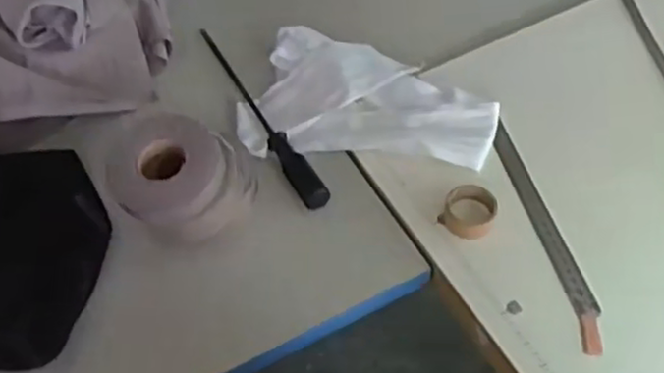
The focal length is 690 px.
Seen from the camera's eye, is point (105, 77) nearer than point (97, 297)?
No

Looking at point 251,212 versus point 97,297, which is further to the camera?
point 251,212

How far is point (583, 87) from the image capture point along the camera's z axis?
69.5cm

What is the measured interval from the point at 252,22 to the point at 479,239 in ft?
1.272

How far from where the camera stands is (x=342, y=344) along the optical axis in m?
1.245

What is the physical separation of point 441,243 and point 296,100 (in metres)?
0.216

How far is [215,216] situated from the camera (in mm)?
626

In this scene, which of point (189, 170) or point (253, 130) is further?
point (253, 130)

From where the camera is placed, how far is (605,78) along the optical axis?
70.1cm

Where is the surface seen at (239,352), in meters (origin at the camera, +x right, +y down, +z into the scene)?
(-0.082, 0.146, 0.612)

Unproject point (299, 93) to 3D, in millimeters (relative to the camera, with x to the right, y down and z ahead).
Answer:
(-35, -97, 715)

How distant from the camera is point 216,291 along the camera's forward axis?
2.027 feet

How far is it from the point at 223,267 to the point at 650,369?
1.164 ft

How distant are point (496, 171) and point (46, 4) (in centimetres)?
46.6

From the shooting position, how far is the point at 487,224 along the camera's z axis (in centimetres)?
61.3

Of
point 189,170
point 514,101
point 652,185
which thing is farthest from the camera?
point 514,101

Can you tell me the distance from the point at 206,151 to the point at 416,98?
0.745 feet

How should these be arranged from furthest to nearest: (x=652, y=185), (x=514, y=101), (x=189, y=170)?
(x=514, y=101) > (x=652, y=185) > (x=189, y=170)

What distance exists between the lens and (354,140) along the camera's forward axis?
677mm

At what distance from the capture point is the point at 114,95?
0.723 metres

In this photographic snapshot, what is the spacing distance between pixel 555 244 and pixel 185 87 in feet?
1.312

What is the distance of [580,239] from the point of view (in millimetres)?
604

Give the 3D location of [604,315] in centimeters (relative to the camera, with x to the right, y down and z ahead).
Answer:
(21.6, 10.2, 56.4)
